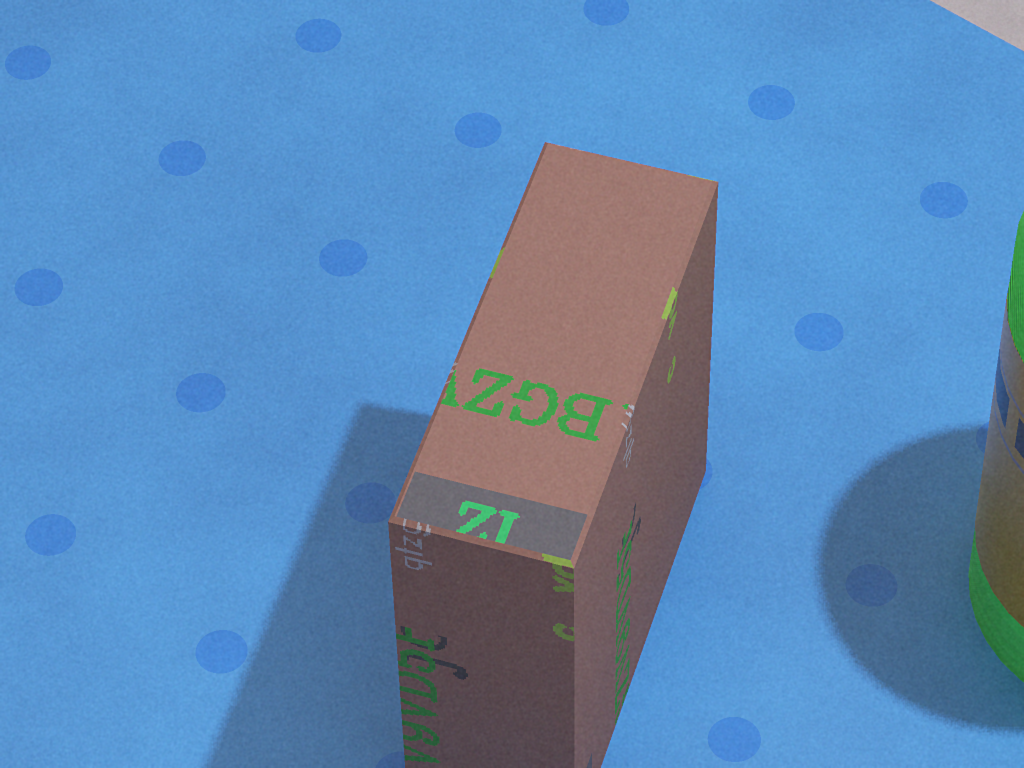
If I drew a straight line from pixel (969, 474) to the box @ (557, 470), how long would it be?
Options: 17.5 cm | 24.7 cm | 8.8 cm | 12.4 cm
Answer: 12.4 cm
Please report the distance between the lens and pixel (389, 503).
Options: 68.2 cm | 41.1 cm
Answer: 68.2 cm
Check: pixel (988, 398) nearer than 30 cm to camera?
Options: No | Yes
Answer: No
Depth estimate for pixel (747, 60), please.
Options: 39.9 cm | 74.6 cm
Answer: 74.6 cm
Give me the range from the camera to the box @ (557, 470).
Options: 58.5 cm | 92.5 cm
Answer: 58.5 cm
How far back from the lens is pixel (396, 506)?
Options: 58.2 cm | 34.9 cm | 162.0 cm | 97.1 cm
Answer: 58.2 cm
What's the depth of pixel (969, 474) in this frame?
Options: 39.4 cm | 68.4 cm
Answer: 68.4 cm
